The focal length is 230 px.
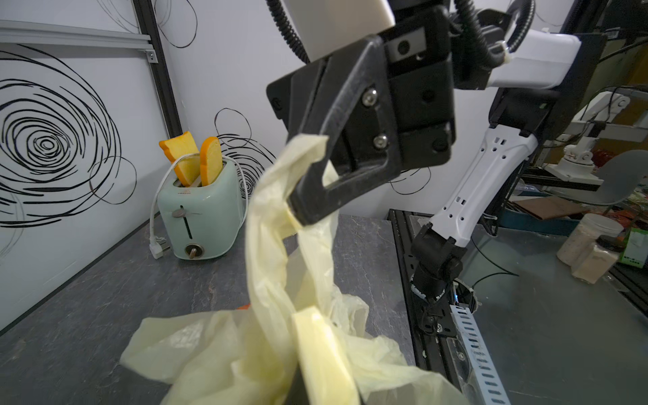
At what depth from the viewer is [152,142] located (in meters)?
0.694

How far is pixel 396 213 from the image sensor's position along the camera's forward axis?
29.19 inches

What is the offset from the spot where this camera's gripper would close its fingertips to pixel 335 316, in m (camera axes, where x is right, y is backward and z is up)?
(0.006, -0.004, 0.005)

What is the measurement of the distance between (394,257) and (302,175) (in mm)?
563

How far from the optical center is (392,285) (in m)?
0.516

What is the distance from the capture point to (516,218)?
0.687 m

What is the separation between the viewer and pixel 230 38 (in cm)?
60.6

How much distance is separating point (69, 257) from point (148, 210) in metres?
0.215

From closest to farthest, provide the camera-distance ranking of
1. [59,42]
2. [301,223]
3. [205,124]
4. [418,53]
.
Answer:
[301,223]
[418,53]
[59,42]
[205,124]

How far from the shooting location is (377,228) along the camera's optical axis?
0.685 m

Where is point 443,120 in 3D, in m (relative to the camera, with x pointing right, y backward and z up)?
(0.065, -0.120, 0.042)

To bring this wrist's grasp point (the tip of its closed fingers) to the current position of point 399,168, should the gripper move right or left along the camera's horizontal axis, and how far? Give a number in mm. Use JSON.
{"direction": "right", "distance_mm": 45}

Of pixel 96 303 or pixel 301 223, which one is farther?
pixel 96 303

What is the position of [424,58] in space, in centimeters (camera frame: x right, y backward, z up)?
(5.1, -11.2, 6.8)

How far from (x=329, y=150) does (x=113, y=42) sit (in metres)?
0.720

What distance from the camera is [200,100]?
701 millimetres

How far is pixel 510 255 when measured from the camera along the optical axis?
61.5cm

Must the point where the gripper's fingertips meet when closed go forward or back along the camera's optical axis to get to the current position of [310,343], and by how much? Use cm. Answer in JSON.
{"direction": "back", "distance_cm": 3.0}

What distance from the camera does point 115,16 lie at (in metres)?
0.543

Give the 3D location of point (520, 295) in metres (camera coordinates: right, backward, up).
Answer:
(0.448, -0.510, -0.191)

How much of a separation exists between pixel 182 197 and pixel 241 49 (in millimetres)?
417

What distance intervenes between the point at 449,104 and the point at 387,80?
0.034 m

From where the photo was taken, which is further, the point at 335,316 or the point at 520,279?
the point at 520,279

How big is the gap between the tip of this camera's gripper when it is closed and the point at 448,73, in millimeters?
127

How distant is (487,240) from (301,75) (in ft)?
2.480

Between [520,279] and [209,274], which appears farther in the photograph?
[520,279]

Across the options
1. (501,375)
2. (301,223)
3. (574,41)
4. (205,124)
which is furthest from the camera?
(205,124)
